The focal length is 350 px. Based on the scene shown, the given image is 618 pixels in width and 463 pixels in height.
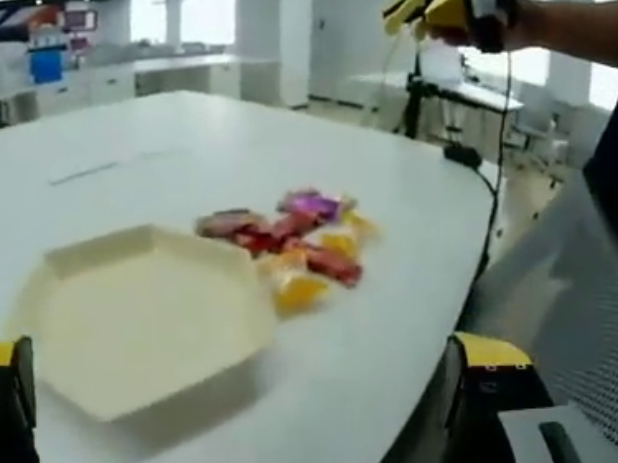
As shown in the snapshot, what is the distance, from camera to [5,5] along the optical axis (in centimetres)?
331.0

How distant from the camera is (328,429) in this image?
0.203 m

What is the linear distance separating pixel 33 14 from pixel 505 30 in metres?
6.670

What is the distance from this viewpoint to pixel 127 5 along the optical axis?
14.919ft

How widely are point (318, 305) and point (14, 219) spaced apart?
16.15 inches

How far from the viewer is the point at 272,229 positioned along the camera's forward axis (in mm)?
388

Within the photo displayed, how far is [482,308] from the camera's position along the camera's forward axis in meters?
0.326

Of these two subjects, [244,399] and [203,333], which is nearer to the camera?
[244,399]

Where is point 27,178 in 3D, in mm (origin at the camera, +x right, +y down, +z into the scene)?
(-490, -81, 458)

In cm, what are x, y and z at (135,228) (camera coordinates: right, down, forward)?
(-17.3, -0.1, 32.0)

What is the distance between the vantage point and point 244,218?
15.39 inches

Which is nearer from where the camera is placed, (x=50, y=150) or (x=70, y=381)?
(x=70, y=381)

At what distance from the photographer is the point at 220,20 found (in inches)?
181.27

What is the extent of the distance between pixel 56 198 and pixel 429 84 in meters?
0.878

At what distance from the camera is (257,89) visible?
4390 millimetres

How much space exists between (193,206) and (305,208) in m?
0.148

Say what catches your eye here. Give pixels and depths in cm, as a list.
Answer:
- beige hexagonal container [144,315]: 25.9 cm

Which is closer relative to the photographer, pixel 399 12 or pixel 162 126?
pixel 399 12
